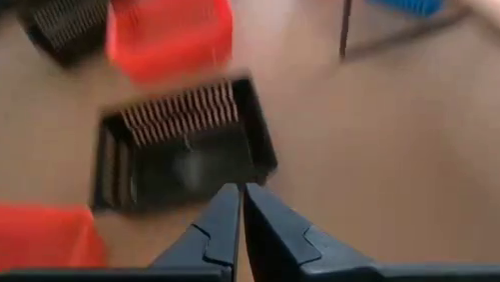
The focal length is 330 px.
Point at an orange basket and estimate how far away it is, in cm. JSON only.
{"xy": [163, 21], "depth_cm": 41.8}
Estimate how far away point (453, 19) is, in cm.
34.9
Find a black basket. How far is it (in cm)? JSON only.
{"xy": [185, 143], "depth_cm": 32.8}
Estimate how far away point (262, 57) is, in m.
0.370
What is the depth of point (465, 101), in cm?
29.8
